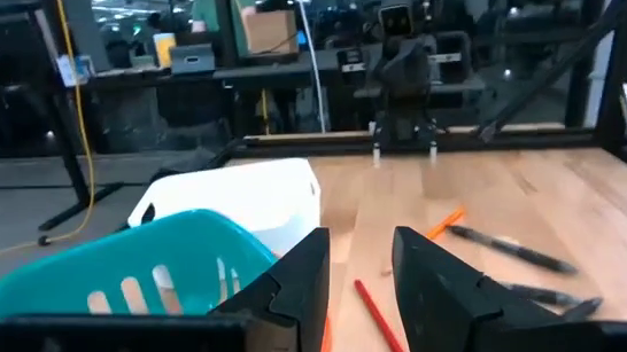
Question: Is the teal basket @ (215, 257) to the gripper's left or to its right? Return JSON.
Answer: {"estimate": "left"}

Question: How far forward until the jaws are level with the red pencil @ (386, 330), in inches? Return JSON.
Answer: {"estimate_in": 6.0}

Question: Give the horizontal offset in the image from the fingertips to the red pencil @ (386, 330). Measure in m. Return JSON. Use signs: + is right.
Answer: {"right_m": 0.037}

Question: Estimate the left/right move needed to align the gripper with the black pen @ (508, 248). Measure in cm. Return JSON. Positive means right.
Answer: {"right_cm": 18.2}

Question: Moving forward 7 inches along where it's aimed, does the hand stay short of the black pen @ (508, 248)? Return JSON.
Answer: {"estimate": true}

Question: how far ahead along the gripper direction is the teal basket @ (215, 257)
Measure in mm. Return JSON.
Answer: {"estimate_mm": 190}

